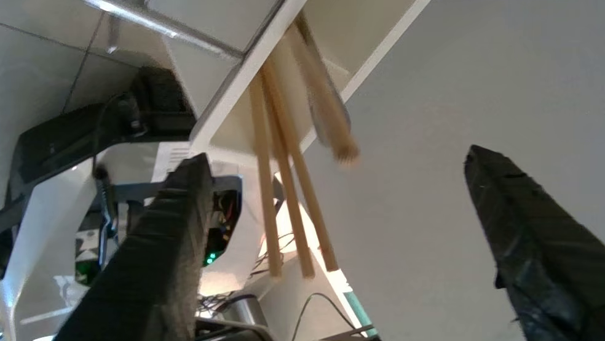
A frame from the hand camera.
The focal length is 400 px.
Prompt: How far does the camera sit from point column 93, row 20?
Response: 72.8 centimetres from the camera.

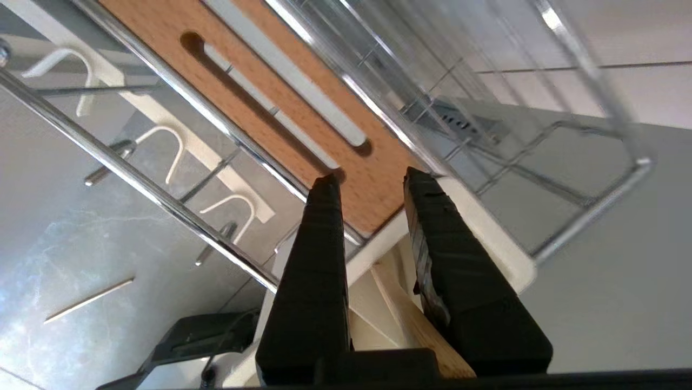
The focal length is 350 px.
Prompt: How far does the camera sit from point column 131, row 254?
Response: 81.4 centimetres from the camera.

